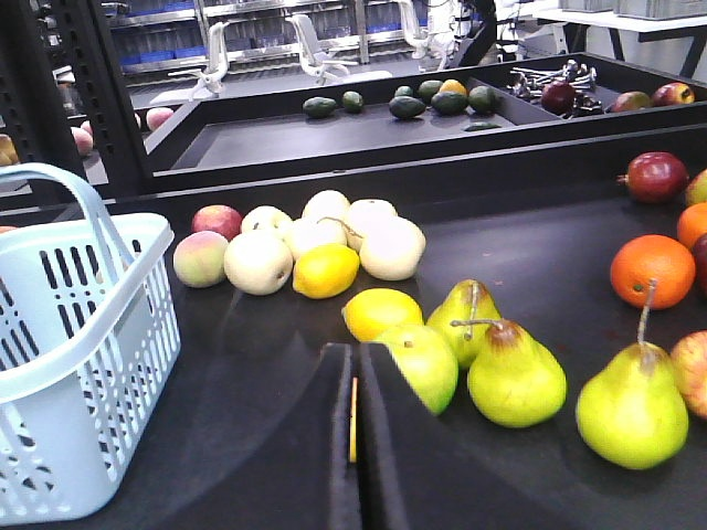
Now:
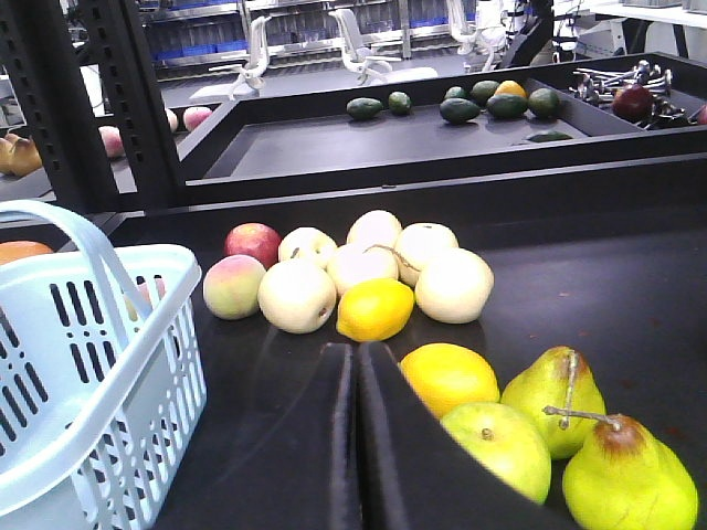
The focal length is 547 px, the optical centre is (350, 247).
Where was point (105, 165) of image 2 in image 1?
[77, 159]
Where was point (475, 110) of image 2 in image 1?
[421, 107]
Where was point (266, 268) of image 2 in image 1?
[230, 240]
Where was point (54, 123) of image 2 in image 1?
[28, 119]
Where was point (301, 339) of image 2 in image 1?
[263, 299]
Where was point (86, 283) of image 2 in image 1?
[72, 249]
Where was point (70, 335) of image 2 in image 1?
[58, 296]
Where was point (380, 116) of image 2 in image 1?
[335, 114]
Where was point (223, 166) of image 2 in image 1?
[188, 159]
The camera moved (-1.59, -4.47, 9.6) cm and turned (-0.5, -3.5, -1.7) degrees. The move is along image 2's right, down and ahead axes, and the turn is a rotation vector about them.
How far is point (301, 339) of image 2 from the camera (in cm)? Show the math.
Same point in image 1: (263, 299)
Lens distortion: small
Corrected for the turn = (263, 299) rotated by (0.5, 3.5, 1.7) degrees = (296, 292)
Parallax in y = 292 - 339 = -47 px
Pixels from centre = 292 - 247 = 45 px
Depth = (focal length · move down - pixels from centre · move ahead) / parallax = (547 · (-4.47) - 45 · 9.6) / (-47) = (-2445.09 - 432) / (-47) = -2877.09 / (-47) = 61.2 cm
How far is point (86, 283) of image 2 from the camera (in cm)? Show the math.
Same point in image 1: (72, 249)
Lens distortion: small
Corrected for the turn = (72, 249) rotated by (0.5, 3.5, 1.7) degrees = (113, 237)
Parallax in y = 237 - 283 = -46 px
Pixels from centre = 237 - 247 = -10 px
Depth = (focal length · move down - pixels from centre · move ahead) / parallax = (547 · (-4.47) - (-10) · 9.6) / (-46) = (-2445.09 - (-96)) / (-46) = -2349.09 / (-46) = 51.1 cm
